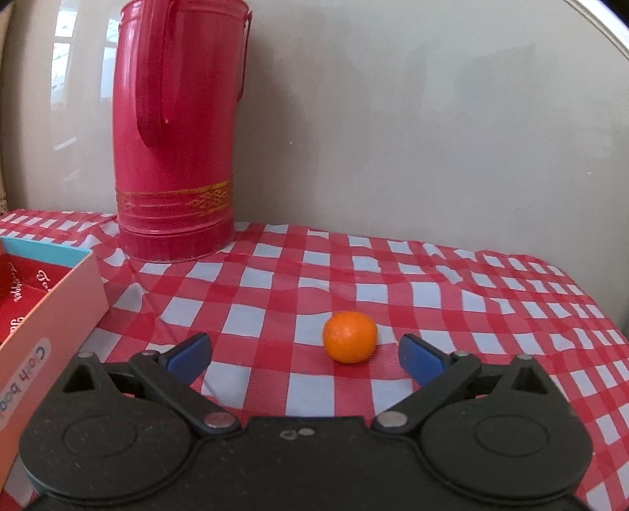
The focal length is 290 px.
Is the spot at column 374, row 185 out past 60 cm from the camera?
no
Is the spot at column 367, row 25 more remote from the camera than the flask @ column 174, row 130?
yes
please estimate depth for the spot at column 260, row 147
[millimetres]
374 mm
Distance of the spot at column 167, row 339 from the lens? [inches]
7.8 in
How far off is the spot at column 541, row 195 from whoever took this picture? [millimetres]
369 mm
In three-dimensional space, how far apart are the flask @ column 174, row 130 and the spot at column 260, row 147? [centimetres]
16.1 cm
